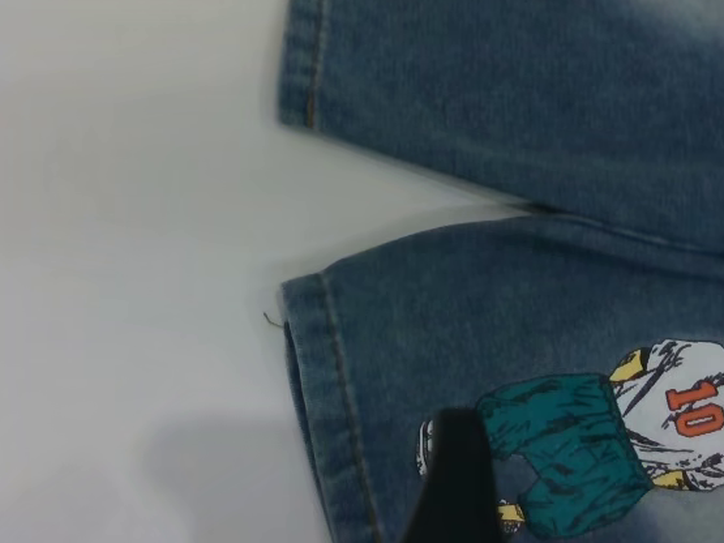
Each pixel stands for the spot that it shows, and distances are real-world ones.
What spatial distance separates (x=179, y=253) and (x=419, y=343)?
97 millimetres

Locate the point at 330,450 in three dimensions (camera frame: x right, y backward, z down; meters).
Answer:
(-0.011, -0.289, 0.065)

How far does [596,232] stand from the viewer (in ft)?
1.056

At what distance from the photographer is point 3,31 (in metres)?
0.320

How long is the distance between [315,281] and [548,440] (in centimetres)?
10.7

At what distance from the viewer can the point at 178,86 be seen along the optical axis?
325mm

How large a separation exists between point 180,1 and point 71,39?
1.85 inches

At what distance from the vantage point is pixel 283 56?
0.332 metres

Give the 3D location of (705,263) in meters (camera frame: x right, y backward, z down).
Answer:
(0.140, -0.327, -0.003)

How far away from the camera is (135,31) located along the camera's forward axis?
329 millimetres

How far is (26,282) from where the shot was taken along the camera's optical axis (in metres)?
0.291

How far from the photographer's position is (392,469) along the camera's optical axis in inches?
11.46

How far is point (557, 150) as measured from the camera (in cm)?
33.1

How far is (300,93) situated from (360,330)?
4.01 inches

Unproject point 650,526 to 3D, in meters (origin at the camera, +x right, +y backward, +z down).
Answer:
(0.108, -0.300, 0.096)

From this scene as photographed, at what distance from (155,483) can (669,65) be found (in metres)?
0.271

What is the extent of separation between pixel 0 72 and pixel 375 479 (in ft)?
0.693

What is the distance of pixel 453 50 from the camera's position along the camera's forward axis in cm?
34.0
